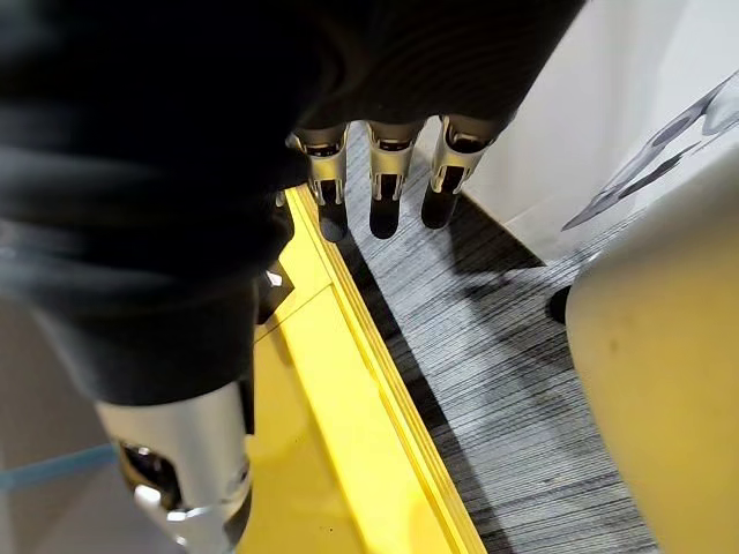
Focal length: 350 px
the spot at [619, 307] further from lens than the spot at [409, 79] Answer: yes
Along the viewing direction, how far away is the spot at [313, 410] in inches? Spell it out. Answer: twenty-one inches
In terms of distance to the camera, which is greater: the spot at [396, 481] or the spot at [254, 272]? Answer: the spot at [396, 481]
